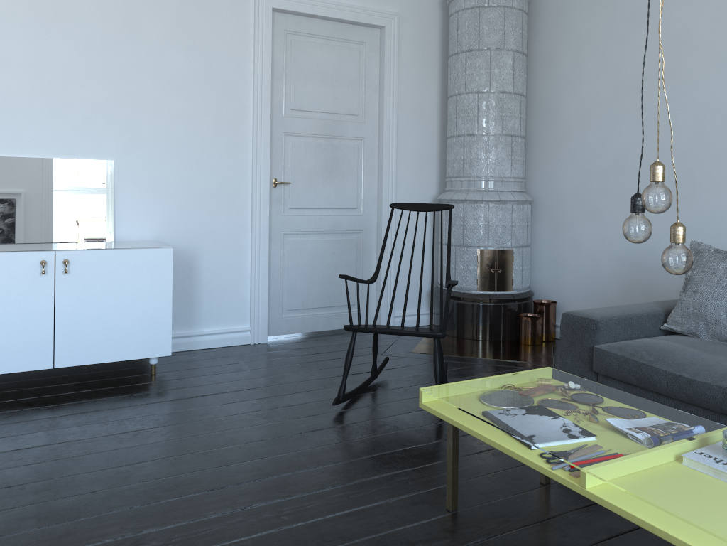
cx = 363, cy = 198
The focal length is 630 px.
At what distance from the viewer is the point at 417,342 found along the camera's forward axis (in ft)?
14.7

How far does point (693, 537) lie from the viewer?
1289 mm

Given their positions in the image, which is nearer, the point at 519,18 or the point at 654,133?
the point at 654,133

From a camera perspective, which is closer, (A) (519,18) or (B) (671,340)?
(B) (671,340)

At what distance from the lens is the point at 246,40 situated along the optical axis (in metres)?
4.32

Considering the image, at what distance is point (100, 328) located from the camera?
11.1 ft

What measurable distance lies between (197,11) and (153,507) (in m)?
3.11

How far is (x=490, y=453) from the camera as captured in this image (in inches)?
101

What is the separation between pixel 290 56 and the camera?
4545mm

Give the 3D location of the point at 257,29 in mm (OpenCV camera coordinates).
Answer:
(-735, -1168, 4328)

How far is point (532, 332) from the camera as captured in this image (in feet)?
14.5

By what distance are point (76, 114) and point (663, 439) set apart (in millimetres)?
9385

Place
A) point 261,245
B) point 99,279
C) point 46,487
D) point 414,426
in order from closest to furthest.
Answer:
point 46,487
point 414,426
point 99,279
point 261,245

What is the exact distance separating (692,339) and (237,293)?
2.78 m

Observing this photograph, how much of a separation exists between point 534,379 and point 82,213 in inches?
320

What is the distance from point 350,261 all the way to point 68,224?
2.00 meters

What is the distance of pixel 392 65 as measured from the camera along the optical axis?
4866 millimetres

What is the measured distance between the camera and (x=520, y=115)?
472cm

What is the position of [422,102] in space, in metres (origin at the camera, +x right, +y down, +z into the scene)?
(0.47, -0.77, 5.04)

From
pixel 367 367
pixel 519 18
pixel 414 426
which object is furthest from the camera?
pixel 519 18

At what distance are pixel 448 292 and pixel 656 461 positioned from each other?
801 centimetres

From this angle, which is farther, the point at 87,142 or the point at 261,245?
the point at 261,245

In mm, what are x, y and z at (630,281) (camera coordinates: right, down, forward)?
(1761, 551, 4130)
